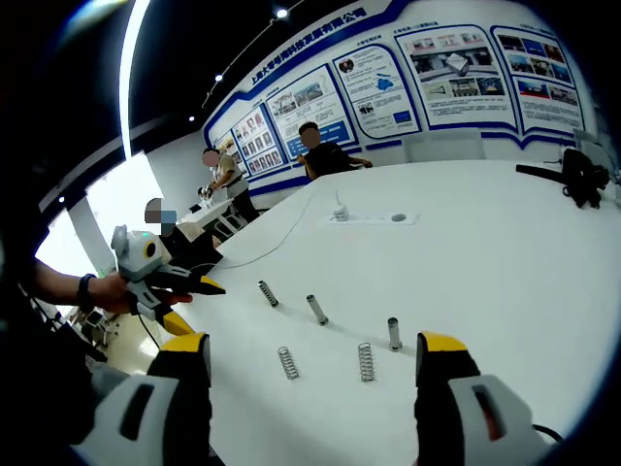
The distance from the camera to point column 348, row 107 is 1.9m.
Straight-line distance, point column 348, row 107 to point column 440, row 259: 2.2m.
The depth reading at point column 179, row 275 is 0.3m.
